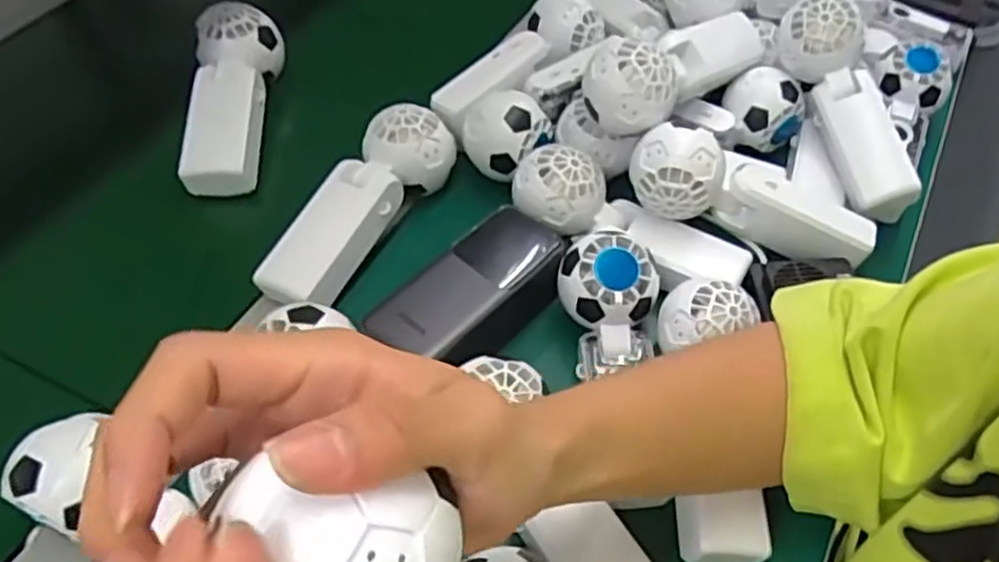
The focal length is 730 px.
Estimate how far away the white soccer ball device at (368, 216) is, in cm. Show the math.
Endpoints: (432, 110), (280, 304)
Actual size ≈ 16.6 cm
Size in pixels = √((432 − 280)² + (304 − 110)²) = 246 px
Depth = focal length × actual size / size in pixels = 730 × 16.6 / 246 = 49.3 cm
